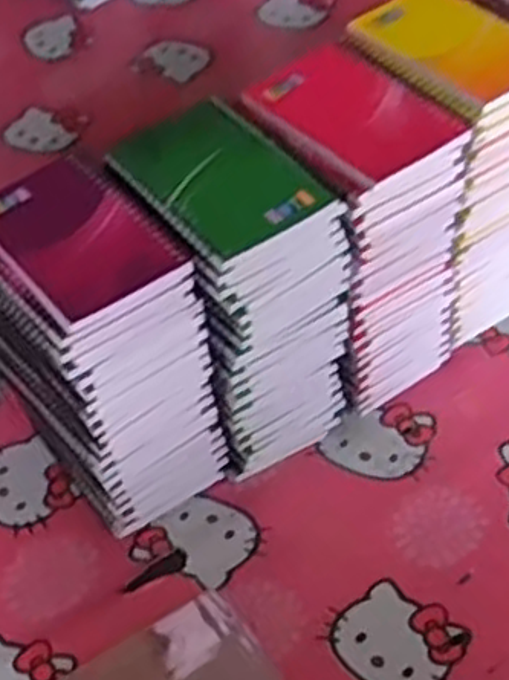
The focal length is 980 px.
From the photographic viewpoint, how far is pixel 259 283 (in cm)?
58.7

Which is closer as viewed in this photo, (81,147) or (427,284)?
(427,284)

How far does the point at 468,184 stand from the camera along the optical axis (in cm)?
67.4

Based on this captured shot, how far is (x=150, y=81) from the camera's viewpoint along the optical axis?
1092mm

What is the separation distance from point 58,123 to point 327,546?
1.906 ft

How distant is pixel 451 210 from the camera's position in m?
0.677

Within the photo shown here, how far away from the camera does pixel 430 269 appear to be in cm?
70.6

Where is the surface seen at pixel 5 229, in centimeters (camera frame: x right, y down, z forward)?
(-14.6, -6.3, 59.3)

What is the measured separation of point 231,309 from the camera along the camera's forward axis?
588 millimetres

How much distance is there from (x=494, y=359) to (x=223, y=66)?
1.627ft

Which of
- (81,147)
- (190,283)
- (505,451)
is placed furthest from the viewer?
(81,147)

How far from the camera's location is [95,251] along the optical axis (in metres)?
0.574

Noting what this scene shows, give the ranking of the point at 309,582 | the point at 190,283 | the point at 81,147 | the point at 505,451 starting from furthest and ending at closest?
the point at 81,147 > the point at 505,451 > the point at 309,582 > the point at 190,283

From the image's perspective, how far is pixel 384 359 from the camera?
730 millimetres

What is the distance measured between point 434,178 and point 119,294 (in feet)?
0.725

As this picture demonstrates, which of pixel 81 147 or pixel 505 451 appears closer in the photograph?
pixel 505 451

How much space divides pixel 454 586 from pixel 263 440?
170 mm

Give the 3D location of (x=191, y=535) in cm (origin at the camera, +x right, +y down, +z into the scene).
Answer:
(-4.5, 14.0, 68.9)

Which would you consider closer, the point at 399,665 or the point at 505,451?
the point at 399,665

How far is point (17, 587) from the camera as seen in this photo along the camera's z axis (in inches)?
26.37

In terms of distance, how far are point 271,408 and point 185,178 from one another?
0.170 metres

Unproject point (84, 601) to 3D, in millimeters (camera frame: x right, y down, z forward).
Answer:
(-117, 180, 659)

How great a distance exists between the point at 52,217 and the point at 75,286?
6.7 cm
